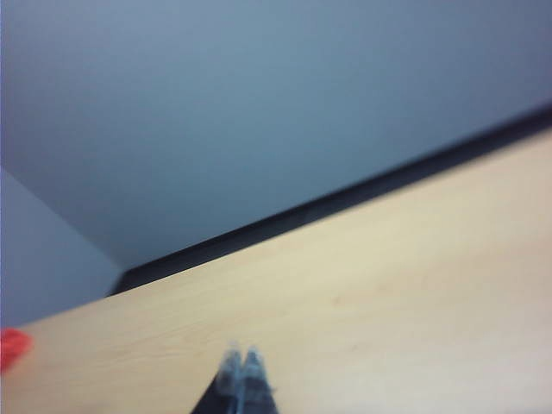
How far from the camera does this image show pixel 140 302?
35.40 inches

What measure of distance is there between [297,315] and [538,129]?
5.002 feet

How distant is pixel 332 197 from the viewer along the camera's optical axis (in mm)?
2013

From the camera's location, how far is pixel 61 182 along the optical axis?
237.2 centimetres

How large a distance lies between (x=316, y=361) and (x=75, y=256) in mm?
2549

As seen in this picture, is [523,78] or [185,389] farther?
[523,78]

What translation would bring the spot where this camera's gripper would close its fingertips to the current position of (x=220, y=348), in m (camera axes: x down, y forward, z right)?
(0.194, 0.540, -0.089)

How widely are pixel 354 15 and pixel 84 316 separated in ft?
4.29

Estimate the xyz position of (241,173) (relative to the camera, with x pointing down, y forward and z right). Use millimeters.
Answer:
(-165, 2019, -201)

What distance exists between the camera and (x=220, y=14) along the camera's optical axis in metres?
1.51

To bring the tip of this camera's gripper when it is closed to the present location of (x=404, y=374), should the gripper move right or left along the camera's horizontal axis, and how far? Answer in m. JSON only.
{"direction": "right", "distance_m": 0.146}

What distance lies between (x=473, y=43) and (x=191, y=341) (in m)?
1.41

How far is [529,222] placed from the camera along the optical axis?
0.49 m

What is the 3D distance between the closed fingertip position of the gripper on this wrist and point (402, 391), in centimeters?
39.7

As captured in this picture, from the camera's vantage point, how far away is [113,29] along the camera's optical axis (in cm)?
165.2

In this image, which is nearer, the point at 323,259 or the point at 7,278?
the point at 323,259

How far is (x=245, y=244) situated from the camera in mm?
2238

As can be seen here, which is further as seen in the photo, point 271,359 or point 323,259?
point 323,259

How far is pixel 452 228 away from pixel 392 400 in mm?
249

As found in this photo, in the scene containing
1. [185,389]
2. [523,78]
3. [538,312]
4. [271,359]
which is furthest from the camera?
[523,78]

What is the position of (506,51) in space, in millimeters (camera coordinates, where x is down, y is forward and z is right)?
(-567, 1444, 828)

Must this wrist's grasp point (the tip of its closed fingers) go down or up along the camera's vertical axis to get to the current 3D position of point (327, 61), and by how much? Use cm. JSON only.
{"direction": "up", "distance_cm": 60.6}

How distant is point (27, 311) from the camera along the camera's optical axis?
2278 millimetres

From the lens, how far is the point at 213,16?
1524 mm

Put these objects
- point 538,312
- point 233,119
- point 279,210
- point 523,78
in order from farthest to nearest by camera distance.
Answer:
point 279,210 > point 233,119 > point 523,78 > point 538,312

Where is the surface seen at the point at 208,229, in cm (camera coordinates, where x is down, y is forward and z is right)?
(14.7, 238.7, -44.3)

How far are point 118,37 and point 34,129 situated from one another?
2.802 ft
